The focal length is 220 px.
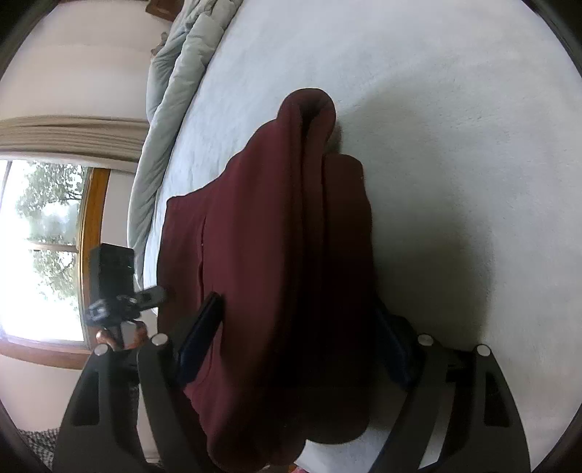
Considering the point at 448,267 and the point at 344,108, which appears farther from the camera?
the point at 344,108

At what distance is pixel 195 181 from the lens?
0.422 metres

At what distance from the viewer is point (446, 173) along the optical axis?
0.090 m

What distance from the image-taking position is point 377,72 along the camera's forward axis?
12.1cm

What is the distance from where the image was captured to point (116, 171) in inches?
49.13

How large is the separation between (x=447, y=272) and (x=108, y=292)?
1.220 ft

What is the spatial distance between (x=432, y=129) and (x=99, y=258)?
0.387 m

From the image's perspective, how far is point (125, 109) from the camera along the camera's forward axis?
123.4 cm

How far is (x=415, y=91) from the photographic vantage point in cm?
10.0

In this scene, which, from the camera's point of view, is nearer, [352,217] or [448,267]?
[448,267]

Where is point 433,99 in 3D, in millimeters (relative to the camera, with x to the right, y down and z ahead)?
(81, -81, 91)

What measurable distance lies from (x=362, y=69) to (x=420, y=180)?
0.351ft

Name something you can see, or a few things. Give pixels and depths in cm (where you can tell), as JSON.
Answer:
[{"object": "rumpled grey duvet", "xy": [171, 106], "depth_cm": 62.4}, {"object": "window", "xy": [44, 251]}, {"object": "pants", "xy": [291, 262]}]

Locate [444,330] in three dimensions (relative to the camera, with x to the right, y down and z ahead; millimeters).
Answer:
(78, 47, 88)

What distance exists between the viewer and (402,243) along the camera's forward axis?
4.36 inches

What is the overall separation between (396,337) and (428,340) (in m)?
0.015

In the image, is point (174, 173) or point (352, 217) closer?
point (352, 217)

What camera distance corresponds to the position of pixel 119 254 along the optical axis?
0.909 ft
